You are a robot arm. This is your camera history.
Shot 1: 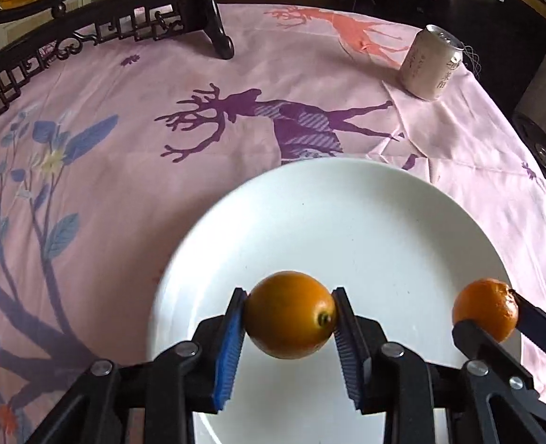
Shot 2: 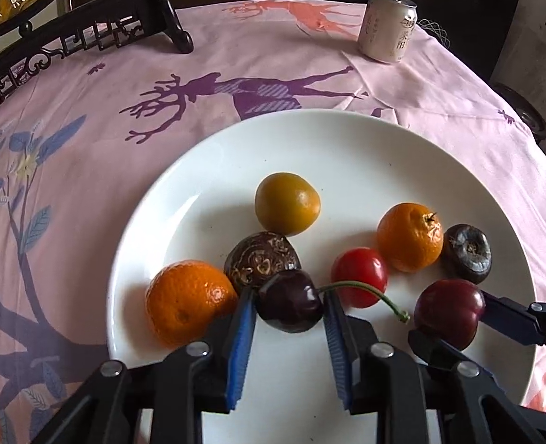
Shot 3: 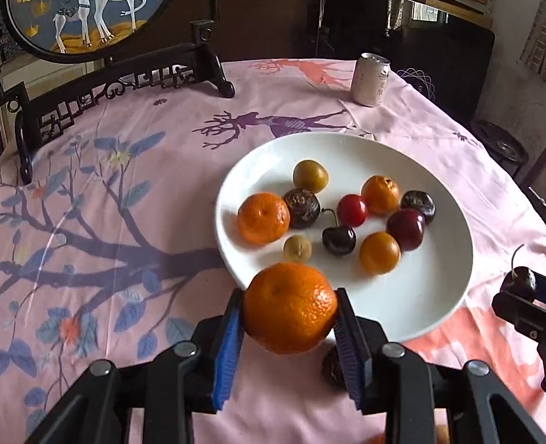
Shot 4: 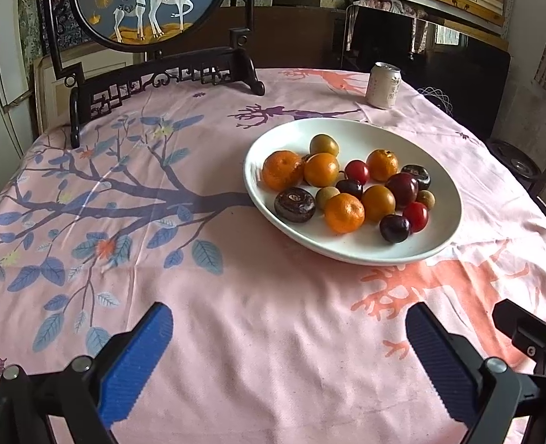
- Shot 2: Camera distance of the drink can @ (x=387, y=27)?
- 26.8 cm
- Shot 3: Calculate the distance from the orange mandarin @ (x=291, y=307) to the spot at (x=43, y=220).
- 34.2 cm
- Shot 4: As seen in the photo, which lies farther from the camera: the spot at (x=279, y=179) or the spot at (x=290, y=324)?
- the spot at (x=279, y=179)
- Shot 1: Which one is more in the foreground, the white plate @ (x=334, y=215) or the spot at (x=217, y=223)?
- the spot at (x=217, y=223)
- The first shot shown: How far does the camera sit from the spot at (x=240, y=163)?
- 22.4 cm
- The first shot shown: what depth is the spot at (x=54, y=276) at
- 16.9 cm
